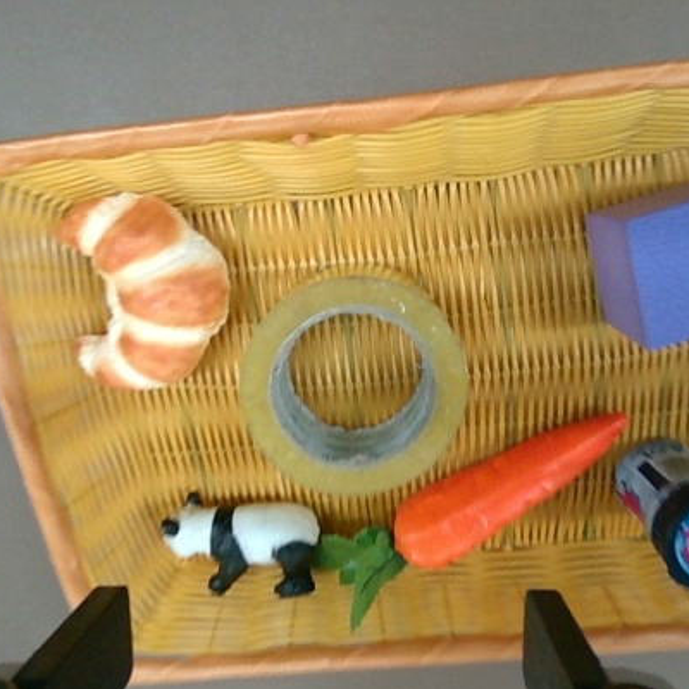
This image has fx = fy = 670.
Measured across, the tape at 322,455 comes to 110 millimetres.
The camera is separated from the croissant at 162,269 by 312 millimetres.
